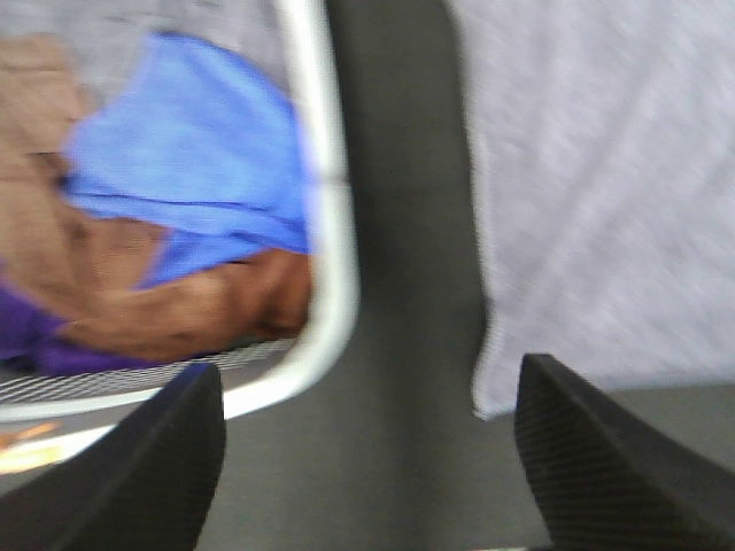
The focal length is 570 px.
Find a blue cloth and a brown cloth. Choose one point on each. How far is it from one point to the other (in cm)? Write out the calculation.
Blue cloth: pixel (195, 154), depth ≈ 36.7 cm
Brown cloth: pixel (80, 264), depth ≈ 35.7 cm
Offset across the image ≈ 9.8 cm
Depth offset = 36.7 − 35.7 = 1.0 cm
Straight-line distance = √(offset across the image² + depth offset²) = √(9.8² + 1.0²) = 9.9 cm
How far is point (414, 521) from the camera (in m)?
0.398
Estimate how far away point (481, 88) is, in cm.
41.6
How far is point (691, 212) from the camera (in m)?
0.405
